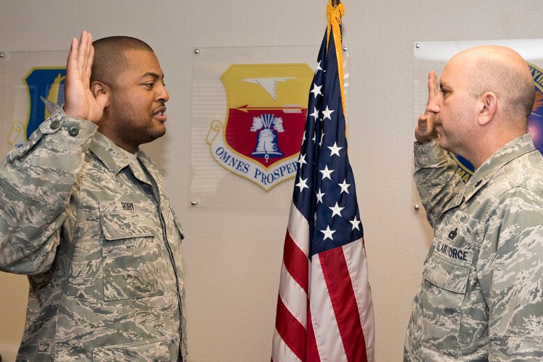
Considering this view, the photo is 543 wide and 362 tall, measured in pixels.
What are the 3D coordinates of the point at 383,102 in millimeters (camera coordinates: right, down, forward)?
(510, -355, 2555)

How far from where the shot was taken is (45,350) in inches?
61.6

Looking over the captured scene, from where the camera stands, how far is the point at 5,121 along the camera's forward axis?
113 inches

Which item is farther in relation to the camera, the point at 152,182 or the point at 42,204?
the point at 152,182

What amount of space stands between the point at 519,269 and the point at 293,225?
0.98 meters

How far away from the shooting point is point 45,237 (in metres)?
1.37

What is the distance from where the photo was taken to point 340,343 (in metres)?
2.02

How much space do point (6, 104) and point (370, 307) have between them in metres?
2.07

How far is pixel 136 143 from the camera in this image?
6.37ft

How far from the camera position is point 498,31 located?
2.47 m

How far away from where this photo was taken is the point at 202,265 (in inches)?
107

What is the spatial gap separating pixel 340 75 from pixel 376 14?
0.53 meters

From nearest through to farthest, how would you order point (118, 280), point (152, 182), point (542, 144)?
point (118, 280) < point (152, 182) < point (542, 144)

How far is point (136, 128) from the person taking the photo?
6.16 feet

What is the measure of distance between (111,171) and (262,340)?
128 centimetres

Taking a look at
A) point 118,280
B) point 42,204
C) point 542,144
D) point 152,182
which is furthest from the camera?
point 542,144

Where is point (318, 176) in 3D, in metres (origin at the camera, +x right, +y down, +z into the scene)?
(0.18, -0.02, 2.13)

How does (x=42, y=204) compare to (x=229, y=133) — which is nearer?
(x=42, y=204)

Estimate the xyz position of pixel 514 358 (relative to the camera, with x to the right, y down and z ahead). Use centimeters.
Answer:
(54, 40, 126)

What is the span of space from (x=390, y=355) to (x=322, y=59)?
134 centimetres

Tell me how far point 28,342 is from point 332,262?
103cm

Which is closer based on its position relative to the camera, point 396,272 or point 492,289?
point 492,289

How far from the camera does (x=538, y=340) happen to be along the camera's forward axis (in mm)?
1256
